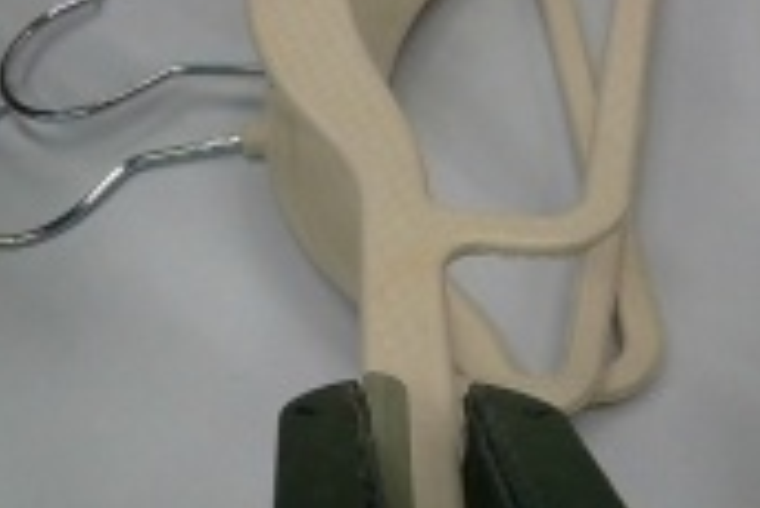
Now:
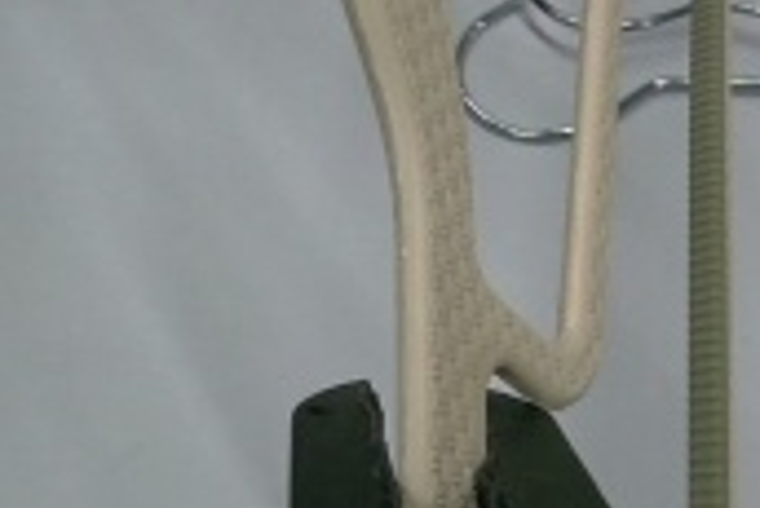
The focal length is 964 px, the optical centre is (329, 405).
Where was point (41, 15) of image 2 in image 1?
out of view
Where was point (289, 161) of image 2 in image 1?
out of view
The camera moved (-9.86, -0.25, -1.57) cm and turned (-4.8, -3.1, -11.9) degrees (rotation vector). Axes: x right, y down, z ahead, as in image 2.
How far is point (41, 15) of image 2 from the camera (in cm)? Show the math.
Same point in image 1: out of view, so can't triangulate
Estimated depth ~ 28.3 cm
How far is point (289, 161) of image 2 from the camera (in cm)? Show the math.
Same point in image 1: out of view, so can't triangulate
Estimated depth ~ 24.3 cm
